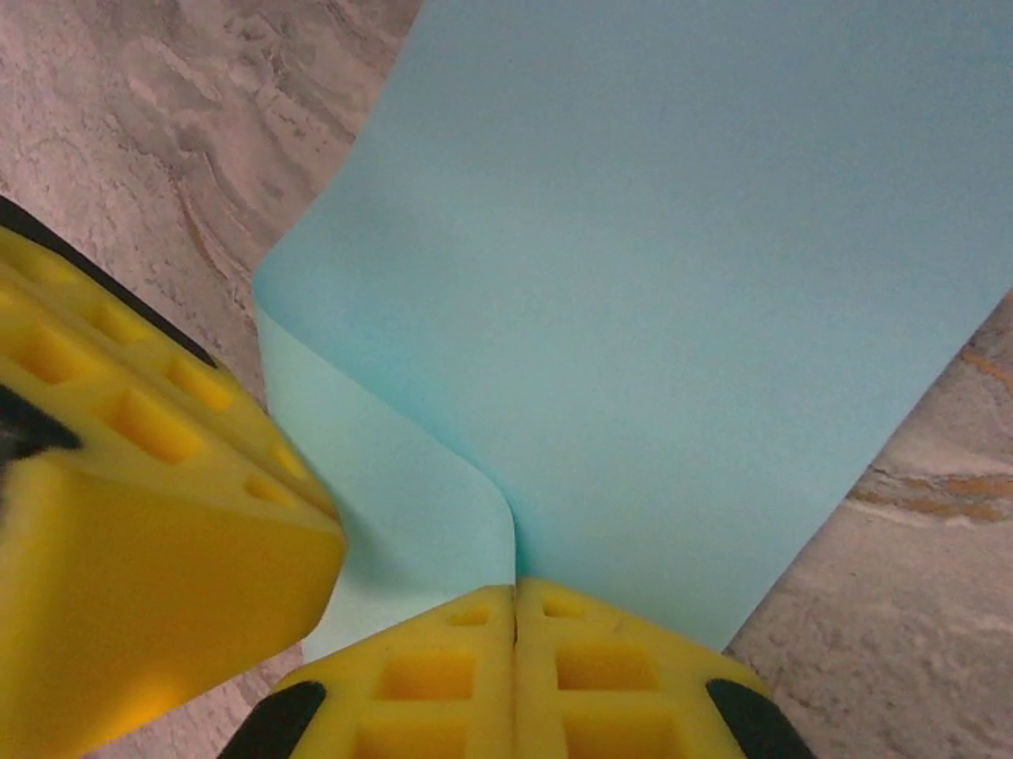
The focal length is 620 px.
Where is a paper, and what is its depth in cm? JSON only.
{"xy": [656, 252], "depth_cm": 8.8}
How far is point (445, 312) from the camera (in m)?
0.104
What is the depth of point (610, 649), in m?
0.071
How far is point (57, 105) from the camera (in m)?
0.160
